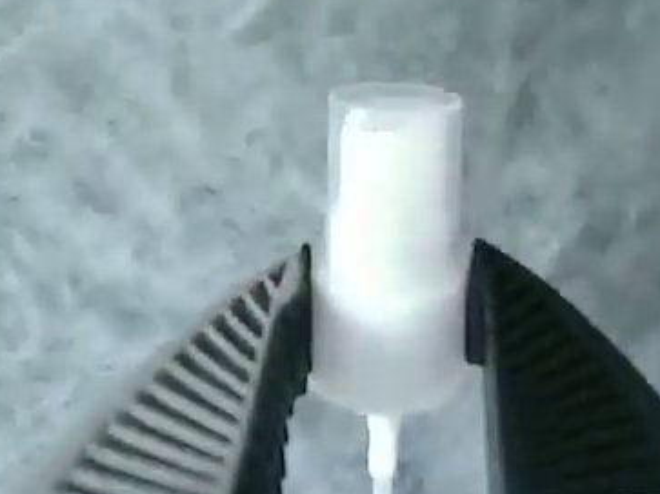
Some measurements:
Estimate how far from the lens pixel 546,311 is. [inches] Roughly 4.5 in.
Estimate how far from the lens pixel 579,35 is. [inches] Roughly 5.9 in.
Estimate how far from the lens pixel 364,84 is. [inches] Roughly 6.2 in.
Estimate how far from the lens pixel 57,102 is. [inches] Roughly 6.7 in.
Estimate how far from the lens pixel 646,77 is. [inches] Roughly 5.9 in.
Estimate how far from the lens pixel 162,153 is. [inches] Roughly 6.7 in.
